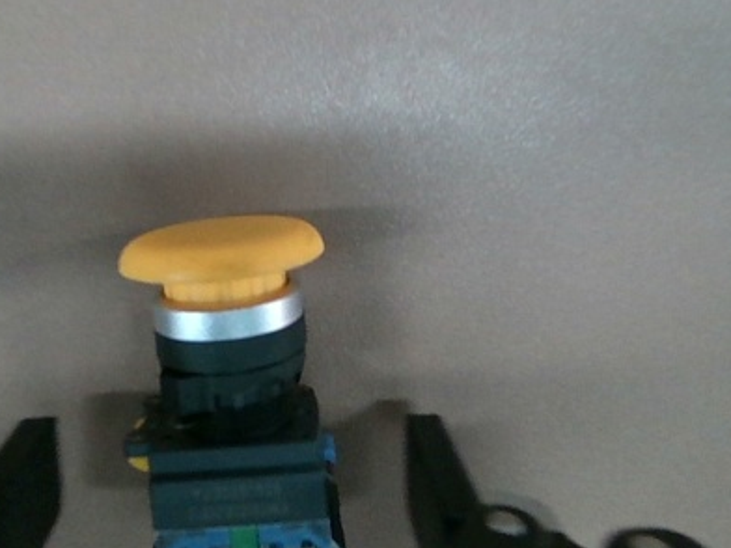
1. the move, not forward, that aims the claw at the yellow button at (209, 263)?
2 mm to the left; 46 mm up
